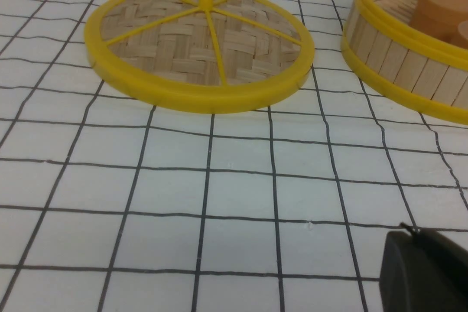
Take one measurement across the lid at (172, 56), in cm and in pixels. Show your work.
True size: about 21.4 cm
Endpoints: (88, 56), (313, 56)
Apparent size = 313 - 88 = 225 px
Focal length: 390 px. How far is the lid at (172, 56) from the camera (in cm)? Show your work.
Depth = focal length * true size / apparent size = 390 * 21.4 / 225 = 37.1 cm
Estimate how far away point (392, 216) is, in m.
0.287
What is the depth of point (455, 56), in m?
0.340
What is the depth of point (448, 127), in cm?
37.3
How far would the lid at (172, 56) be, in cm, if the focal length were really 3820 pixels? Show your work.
Depth = focal length * true size / apparent size = 3820 * 21.4 / 225 = 363.3 cm
